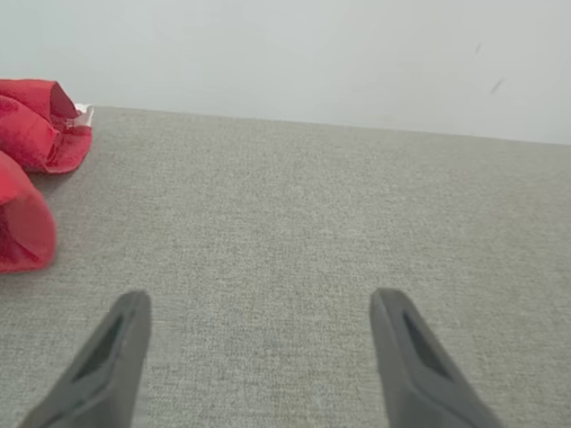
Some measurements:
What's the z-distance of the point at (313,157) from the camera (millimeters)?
about 380 mm
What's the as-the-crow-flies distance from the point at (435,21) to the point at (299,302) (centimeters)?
about 46.6 cm
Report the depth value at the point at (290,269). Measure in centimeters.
about 26.1 cm
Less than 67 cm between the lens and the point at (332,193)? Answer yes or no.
yes
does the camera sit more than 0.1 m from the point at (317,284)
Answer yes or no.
yes
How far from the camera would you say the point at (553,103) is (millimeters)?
about 655 mm
